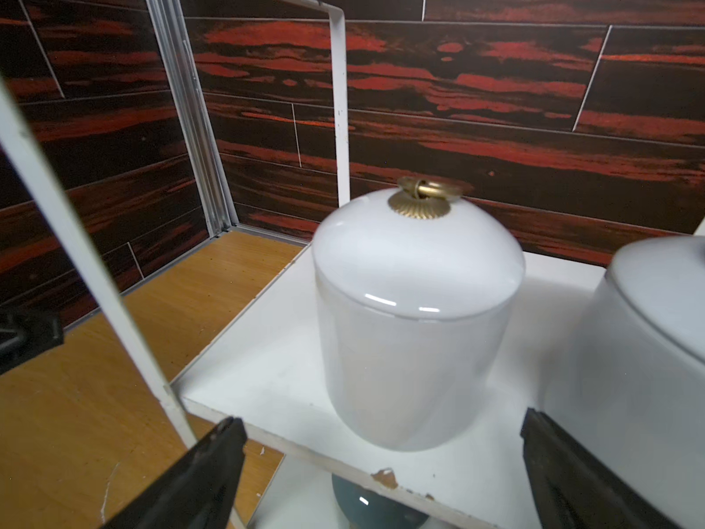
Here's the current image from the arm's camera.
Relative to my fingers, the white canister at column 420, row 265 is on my right.
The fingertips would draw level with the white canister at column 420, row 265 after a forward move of 1.2 cm.
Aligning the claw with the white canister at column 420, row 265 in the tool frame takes 1.2 cm to the right and 5.0 cm up.
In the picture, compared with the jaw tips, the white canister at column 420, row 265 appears higher.
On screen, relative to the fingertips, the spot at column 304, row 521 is lower.
